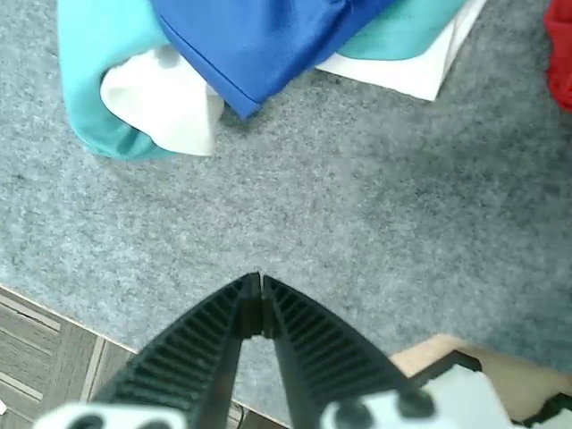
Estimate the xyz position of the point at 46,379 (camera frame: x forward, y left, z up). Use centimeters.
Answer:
(111.9, 65.9, -45.4)

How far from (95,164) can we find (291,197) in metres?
0.124

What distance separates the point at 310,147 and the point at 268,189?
3.3cm

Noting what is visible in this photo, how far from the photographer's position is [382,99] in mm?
203

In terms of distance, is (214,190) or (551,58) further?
(214,190)

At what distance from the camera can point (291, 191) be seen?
221 mm

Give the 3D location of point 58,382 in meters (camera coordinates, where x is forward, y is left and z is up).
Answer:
(1.113, 0.621, -0.461)

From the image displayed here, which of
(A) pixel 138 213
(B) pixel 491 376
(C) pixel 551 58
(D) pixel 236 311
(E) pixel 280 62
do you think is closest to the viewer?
(D) pixel 236 311

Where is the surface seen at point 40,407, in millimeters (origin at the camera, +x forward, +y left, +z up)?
(1137, 687, -544)

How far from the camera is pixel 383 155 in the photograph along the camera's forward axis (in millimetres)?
207

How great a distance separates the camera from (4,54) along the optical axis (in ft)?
0.819

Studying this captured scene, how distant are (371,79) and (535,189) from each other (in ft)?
0.310

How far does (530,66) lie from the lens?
187mm

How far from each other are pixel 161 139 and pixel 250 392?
0.159m

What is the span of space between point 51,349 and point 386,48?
4.024ft

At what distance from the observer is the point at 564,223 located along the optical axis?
192 millimetres

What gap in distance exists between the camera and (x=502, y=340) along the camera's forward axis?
204mm

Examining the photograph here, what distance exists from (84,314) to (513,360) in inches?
9.99

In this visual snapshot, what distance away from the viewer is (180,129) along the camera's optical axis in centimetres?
17.1

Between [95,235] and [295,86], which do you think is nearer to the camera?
[295,86]

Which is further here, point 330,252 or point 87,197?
point 87,197

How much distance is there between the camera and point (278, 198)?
22.3 cm

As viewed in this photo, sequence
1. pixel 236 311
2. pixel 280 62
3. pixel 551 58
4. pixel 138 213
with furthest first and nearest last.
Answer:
pixel 138 213
pixel 551 58
pixel 280 62
pixel 236 311
